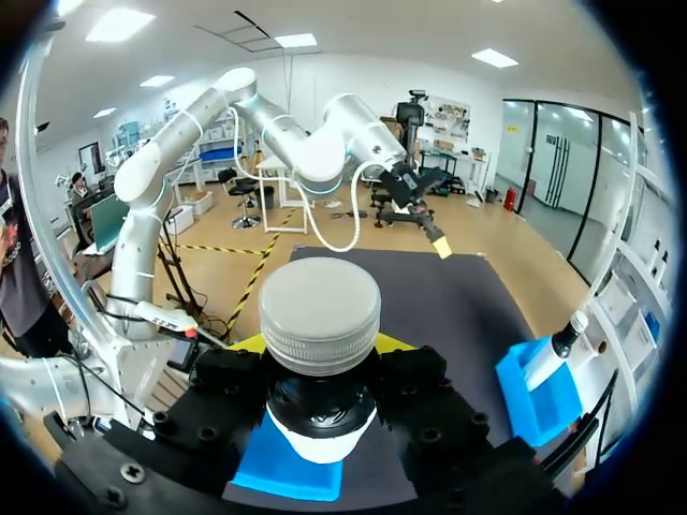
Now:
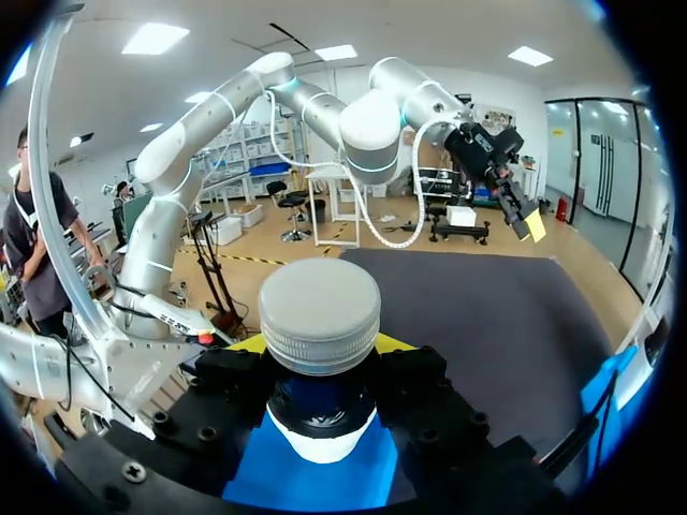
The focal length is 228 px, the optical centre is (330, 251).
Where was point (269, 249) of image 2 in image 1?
[221, 236]
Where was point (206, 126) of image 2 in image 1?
[177, 145]
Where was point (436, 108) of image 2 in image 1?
[375, 150]
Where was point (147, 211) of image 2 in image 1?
[128, 225]
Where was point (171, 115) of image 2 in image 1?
[125, 99]
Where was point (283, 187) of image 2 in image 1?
[234, 174]
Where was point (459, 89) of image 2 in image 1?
[415, 83]
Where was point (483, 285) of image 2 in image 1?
[412, 279]
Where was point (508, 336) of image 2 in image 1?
[429, 320]
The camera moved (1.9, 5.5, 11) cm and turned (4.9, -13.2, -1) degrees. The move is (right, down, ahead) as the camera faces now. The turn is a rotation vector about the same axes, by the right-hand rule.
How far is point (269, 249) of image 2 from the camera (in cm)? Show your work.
Match in image 1: (221, 236)
Lens distortion: too large to triangulate
Depth ≈ 233.8 cm
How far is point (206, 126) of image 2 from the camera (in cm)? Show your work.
Match in image 1: (177, 145)
Lens distortion: too large to triangulate
Depth ≈ 38.0 cm
